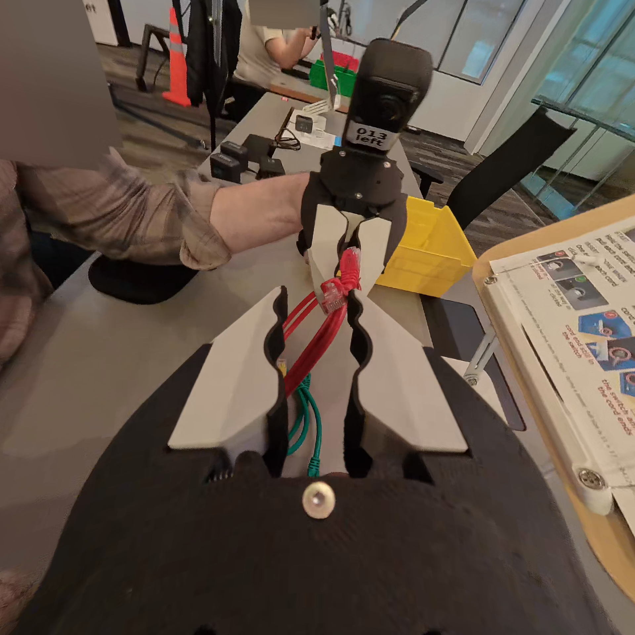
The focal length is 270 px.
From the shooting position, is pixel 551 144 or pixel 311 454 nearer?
pixel 311 454

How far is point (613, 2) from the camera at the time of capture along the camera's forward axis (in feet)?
10.533

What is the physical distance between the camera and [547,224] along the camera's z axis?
305.3 cm

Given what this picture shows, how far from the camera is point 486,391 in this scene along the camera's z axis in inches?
16.37

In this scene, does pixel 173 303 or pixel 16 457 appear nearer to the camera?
pixel 16 457

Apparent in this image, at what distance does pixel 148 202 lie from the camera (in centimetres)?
35.6

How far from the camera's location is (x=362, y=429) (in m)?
0.071

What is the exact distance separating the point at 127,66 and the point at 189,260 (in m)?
4.804

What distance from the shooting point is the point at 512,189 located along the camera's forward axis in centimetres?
361.3

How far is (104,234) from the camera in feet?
1.147

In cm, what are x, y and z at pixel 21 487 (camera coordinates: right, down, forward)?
(-26.3, 15.1, 23.7)

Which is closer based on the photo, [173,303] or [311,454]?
[311,454]

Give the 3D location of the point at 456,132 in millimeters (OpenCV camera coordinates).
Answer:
(2296, -3049, 4398)

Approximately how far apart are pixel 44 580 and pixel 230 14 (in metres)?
2.742

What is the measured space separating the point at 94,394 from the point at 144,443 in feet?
1.046

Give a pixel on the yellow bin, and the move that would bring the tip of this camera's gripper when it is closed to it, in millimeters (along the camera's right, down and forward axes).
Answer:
(429, 261), offset (195, -83, 312)

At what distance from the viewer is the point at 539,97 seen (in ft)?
12.595

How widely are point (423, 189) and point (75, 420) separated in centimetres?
165.6
